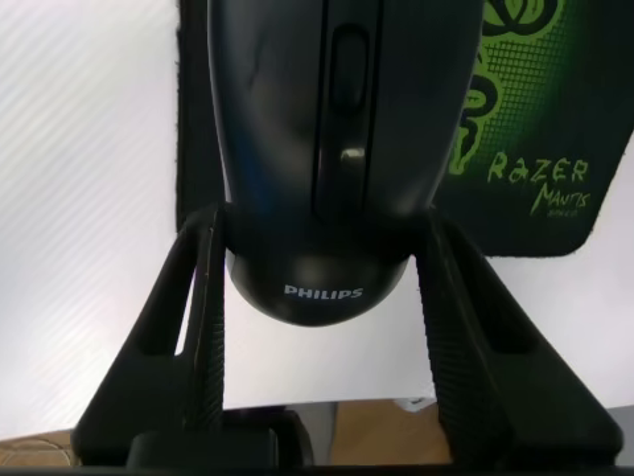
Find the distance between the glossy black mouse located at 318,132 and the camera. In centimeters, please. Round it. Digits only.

9

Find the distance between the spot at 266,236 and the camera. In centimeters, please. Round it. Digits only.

10

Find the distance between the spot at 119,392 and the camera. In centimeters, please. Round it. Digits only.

7

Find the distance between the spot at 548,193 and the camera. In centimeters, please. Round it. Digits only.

29

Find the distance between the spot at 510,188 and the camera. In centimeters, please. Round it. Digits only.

28

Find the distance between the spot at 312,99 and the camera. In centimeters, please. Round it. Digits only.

9

